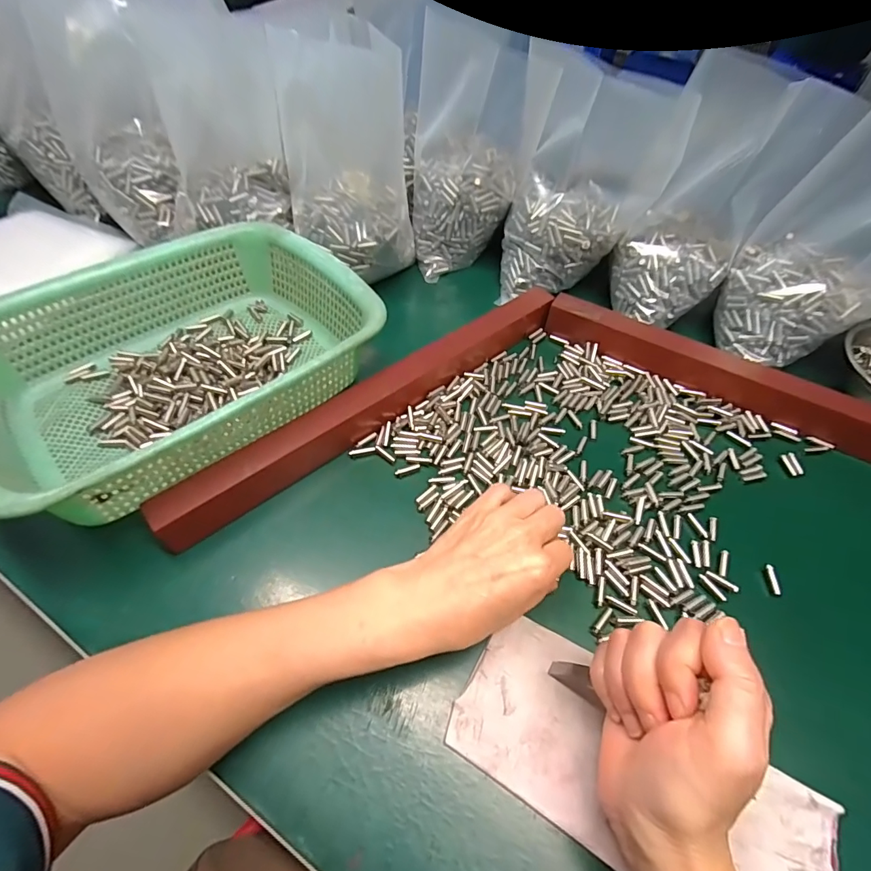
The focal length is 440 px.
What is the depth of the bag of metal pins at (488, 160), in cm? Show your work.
Edge pixels: (507, 29), (425, 279)
Actual span ≈ 28.3 cm
Span in pixels = √((507 − 425)² + (279 − 29)²) = 263 px
Distance from the camera = focal length × actual span ÷ span in pixels = 440 × 28.3 ÷ 263 = 47.3 cm
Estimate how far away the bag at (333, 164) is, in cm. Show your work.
Edge pixels: (334, 16), (372, 283)
Actual span ≈ 26.4 cm
Span in pixels = √((372 − 334)² + (283 − 16)²) = 270 px
Distance from the camera = focal length × actual span ÷ span in pixels = 440 × 26.4 ÷ 270 = 43.0 cm
